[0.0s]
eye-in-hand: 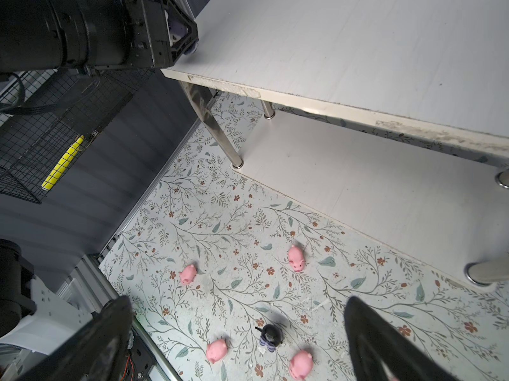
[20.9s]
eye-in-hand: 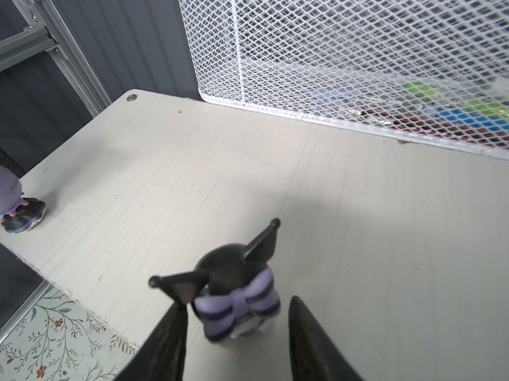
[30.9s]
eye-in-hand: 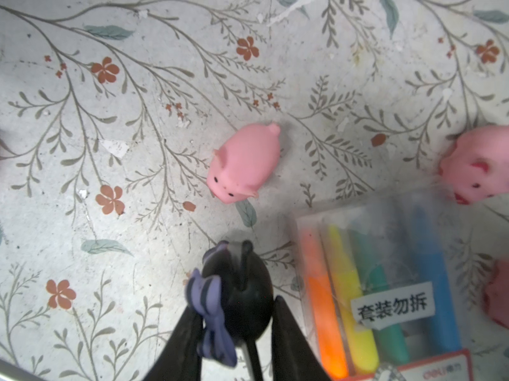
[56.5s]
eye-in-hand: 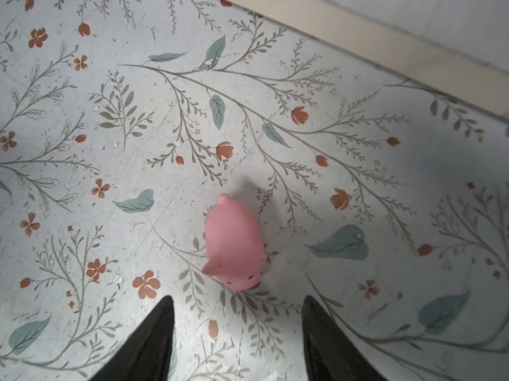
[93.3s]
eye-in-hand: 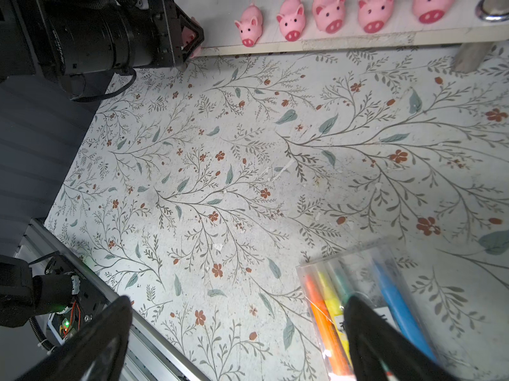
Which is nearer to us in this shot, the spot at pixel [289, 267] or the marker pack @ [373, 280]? The marker pack @ [373, 280].
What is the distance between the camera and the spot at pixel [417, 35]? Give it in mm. About 224 millimetres.
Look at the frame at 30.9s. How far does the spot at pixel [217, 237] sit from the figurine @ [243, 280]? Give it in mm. About 57 millimetres.
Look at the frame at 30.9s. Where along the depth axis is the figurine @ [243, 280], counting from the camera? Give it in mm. About 84 millimetres.
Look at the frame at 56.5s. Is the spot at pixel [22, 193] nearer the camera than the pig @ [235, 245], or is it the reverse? The pig @ [235, 245].
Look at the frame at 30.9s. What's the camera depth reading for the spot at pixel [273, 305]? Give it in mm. About 90 millimetres.
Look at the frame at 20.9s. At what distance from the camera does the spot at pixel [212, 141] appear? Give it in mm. About 198 millimetres.
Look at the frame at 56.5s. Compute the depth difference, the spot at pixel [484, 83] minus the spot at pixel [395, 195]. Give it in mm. About -55 millimetres.
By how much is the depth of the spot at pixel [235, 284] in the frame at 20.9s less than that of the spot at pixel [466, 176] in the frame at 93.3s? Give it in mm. 150 millimetres.
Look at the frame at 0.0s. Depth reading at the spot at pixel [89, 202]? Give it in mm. About 609 millimetres.
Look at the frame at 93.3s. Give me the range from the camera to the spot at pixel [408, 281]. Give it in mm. About 226 millimetres.
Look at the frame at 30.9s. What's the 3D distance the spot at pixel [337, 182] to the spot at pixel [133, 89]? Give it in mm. About 141 millimetres.
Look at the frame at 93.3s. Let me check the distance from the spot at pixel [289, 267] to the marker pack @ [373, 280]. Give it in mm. About 89 millimetres.
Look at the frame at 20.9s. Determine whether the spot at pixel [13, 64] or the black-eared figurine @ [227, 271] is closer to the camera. The black-eared figurine @ [227, 271].
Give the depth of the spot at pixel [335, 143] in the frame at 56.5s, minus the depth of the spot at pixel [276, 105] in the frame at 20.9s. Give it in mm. -69 millimetres.
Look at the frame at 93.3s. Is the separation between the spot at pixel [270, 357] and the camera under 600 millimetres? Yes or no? Yes.
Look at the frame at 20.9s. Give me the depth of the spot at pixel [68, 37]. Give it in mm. About 416 millimetres.
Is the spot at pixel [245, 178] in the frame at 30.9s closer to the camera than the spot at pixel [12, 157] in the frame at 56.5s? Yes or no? Yes.
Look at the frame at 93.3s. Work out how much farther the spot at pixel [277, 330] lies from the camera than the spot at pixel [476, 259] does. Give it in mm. About 45 millimetres.
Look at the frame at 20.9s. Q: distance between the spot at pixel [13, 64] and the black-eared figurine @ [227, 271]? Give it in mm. About 576 millimetres.
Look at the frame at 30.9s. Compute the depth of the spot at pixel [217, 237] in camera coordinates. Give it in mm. About 137 millimetres.
